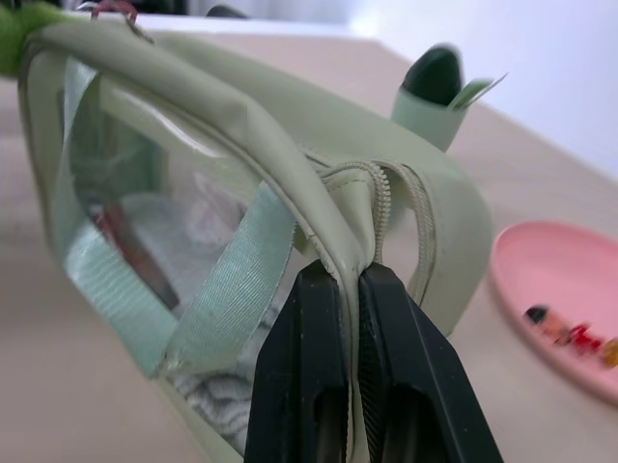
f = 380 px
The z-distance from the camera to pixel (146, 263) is 19.1 centimeters.
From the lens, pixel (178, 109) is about 12.8 centimeters away.
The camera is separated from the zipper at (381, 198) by 10.1 centimeters.
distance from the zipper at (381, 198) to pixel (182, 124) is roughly 7.2 centimeters
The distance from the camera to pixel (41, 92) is 18.0 centimeters.
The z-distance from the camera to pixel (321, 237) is 8.6 centimeters.
